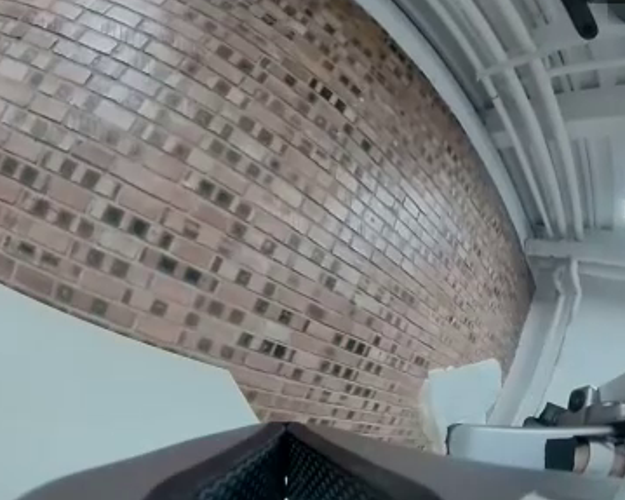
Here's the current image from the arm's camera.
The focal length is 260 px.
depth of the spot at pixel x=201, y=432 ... 366 mm.
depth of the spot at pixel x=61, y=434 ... 186 mm.
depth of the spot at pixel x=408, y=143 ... 1192 mm.
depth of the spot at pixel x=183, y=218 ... 680 mm.
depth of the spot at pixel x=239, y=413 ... 500 mm.
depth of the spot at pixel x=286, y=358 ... 865 mm.
